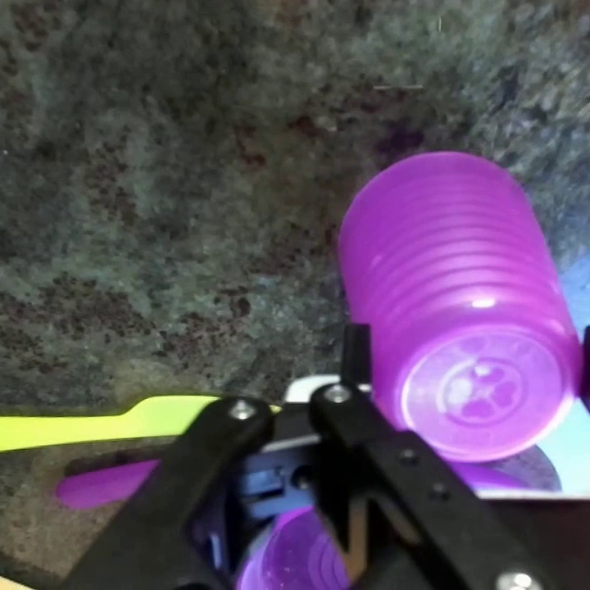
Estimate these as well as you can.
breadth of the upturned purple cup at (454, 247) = 5.5 cm.
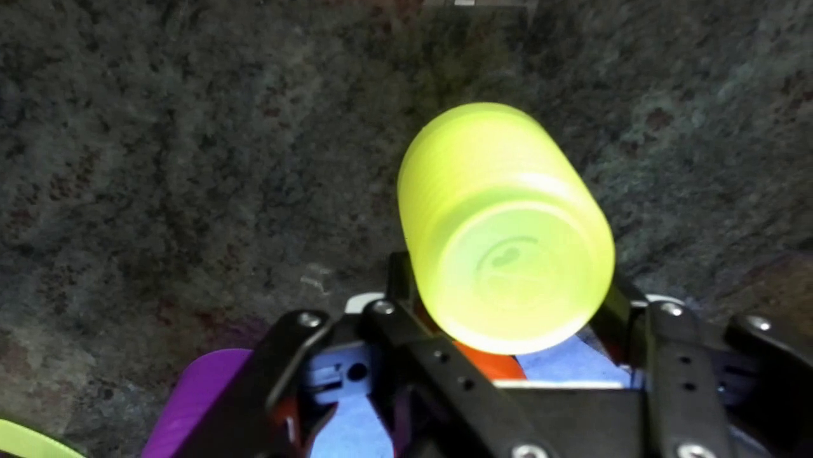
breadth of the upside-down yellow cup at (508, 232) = 5.5 cm.
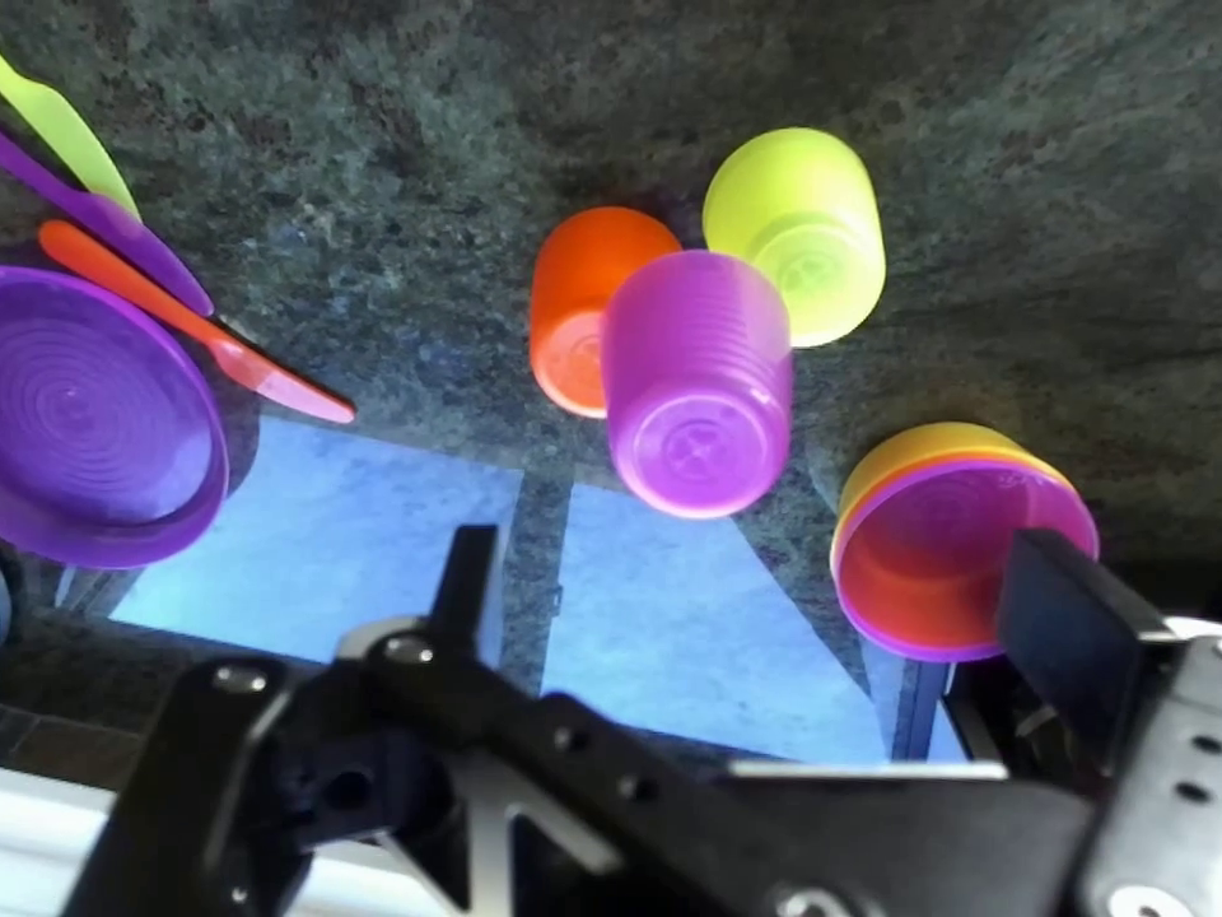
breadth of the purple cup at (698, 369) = 6.3 cm.
